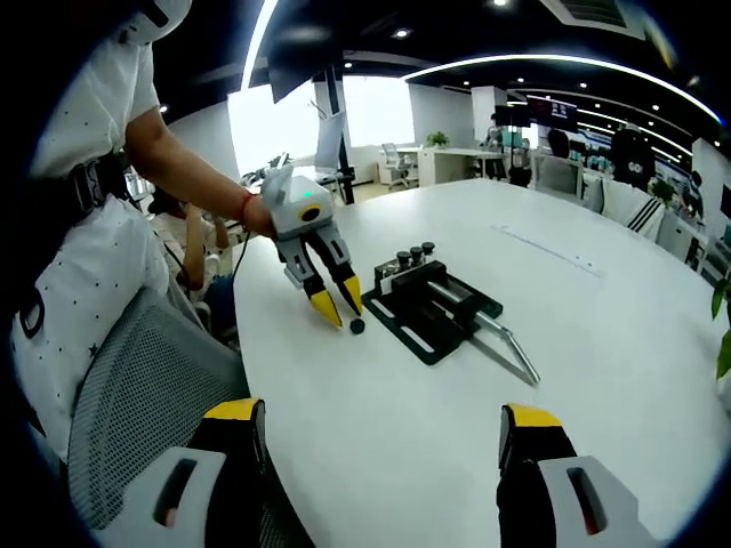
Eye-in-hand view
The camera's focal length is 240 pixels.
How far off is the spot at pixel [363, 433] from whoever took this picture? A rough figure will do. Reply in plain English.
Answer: It's roughly 19 centimetres from the lens.
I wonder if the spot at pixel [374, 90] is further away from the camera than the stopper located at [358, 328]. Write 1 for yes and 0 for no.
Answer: 1
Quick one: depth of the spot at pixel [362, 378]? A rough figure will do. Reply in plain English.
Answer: About 24 centimetres from the camera.
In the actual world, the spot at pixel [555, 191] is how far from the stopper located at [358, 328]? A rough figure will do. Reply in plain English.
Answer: My estimate is 208 centimetres.
